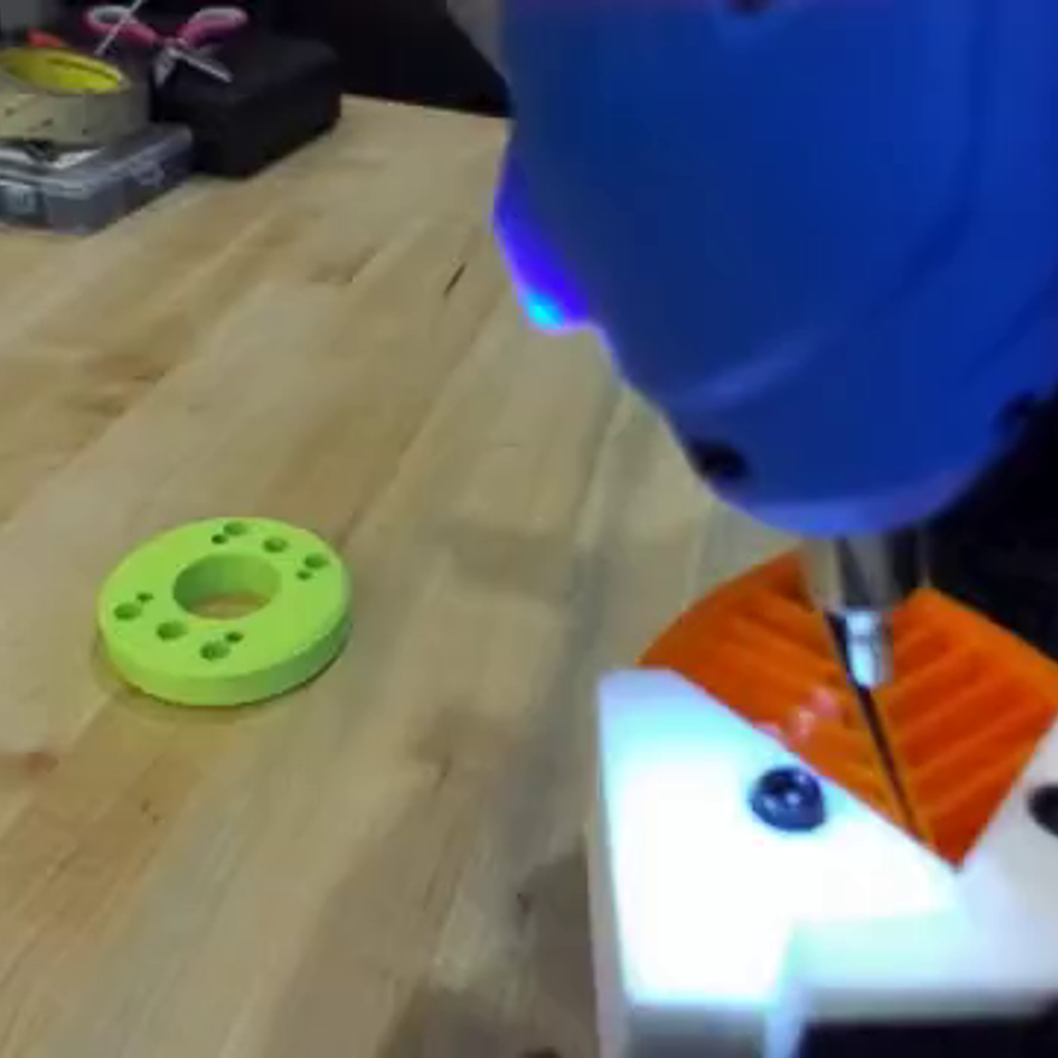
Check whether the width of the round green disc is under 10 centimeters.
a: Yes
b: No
a

